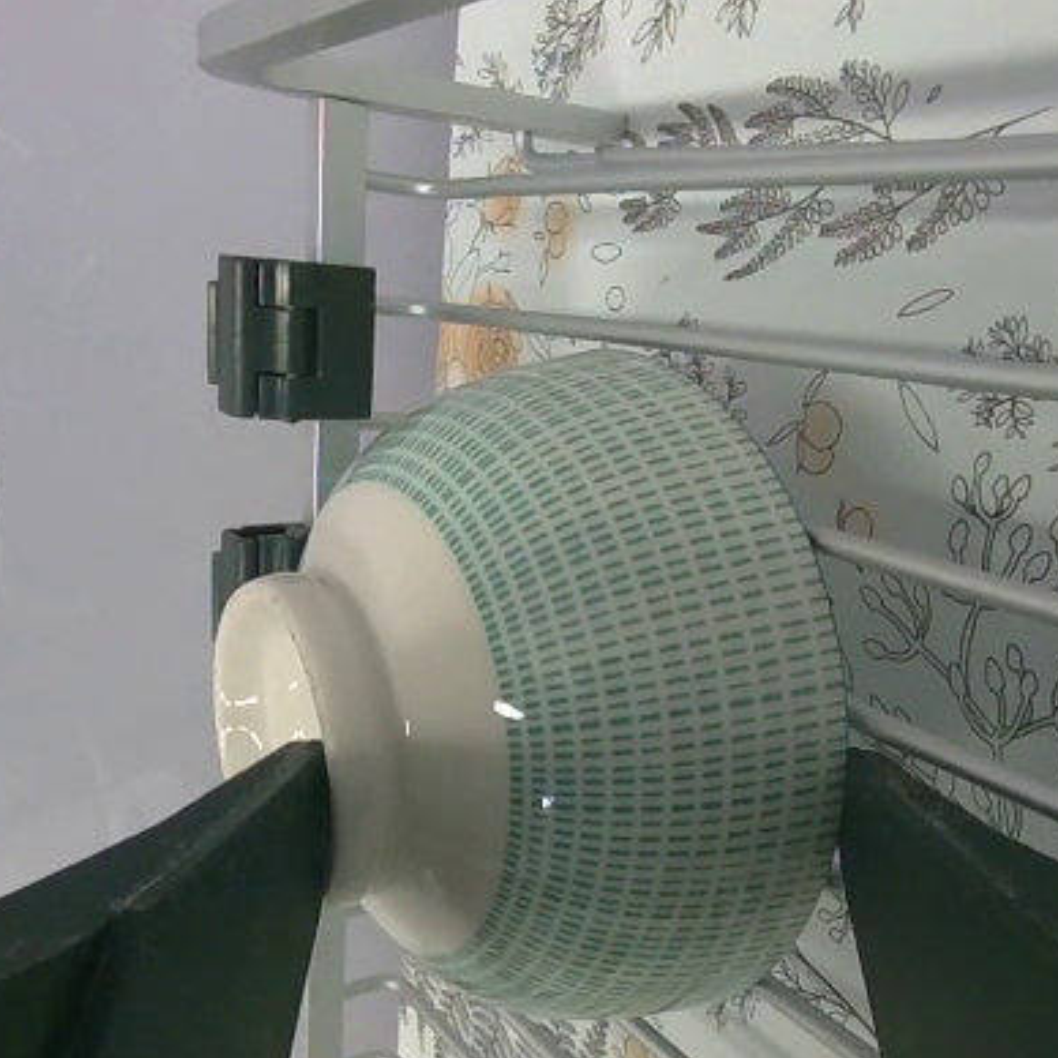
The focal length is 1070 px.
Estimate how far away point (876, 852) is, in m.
0.13
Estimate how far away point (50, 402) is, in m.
0.30
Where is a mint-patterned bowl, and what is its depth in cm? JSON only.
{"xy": [552, 644], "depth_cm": 13.2}
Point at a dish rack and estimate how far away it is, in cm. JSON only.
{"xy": [268, 42], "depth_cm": 16.6}
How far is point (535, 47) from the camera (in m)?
0.26
